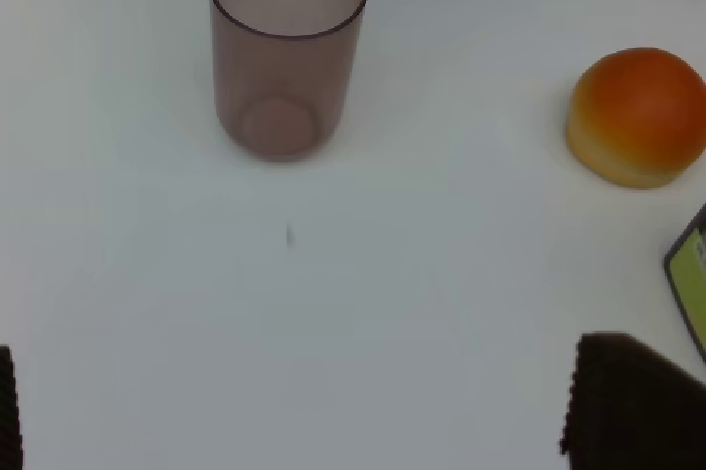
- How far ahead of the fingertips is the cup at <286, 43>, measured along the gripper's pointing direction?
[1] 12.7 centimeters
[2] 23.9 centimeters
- [2]
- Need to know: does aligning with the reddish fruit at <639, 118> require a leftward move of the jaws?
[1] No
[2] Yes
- [1]
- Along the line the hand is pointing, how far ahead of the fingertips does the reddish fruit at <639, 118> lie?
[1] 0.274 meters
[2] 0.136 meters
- [1]
